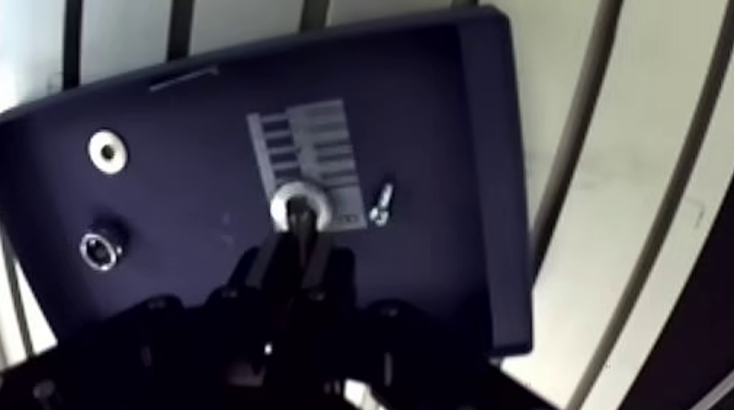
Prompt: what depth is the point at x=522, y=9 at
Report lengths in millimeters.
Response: 176 mm or so.

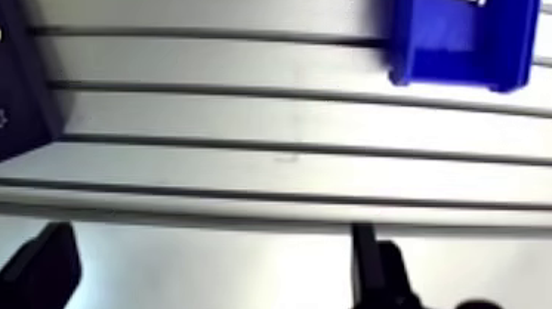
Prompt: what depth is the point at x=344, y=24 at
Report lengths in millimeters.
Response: 466 mm or so.

